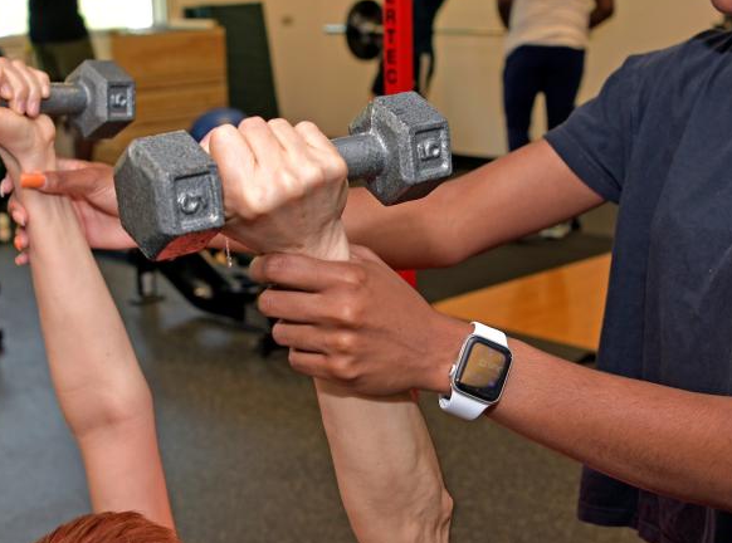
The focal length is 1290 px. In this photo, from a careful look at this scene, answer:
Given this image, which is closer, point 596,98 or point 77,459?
point 596,98

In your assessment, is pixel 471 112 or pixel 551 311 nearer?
pixel 551 311

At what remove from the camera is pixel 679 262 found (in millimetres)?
1018

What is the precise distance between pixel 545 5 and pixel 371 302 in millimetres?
5766

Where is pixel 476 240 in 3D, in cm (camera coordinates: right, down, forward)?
(10, -3, 121)

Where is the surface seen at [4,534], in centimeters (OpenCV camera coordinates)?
(-90, 66, 322)

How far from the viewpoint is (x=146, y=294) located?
5512 millimetres

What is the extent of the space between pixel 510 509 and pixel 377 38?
4.67 meters

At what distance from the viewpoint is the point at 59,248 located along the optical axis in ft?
4.14

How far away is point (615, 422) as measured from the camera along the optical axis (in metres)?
0.80

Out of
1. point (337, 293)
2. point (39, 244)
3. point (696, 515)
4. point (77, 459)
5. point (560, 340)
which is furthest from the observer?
point (560, 340)

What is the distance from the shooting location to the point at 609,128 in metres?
1.18

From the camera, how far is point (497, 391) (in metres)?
0.79

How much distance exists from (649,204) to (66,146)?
20.8ft

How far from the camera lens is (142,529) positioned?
110cm

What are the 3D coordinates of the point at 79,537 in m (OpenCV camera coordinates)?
(-0.24, 0.22, 1.07)

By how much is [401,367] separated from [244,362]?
3952mm

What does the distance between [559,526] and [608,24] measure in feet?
17.6

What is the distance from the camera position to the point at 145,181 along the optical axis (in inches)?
26.6

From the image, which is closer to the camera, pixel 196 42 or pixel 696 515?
pixel 696 515

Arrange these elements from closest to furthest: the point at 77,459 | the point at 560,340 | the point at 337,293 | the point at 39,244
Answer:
the point at 337,293 → the point at 39,244 → the point at 77,459 → the point at 560,340

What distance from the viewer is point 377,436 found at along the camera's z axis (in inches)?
33.2

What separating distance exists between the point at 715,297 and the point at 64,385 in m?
0.67
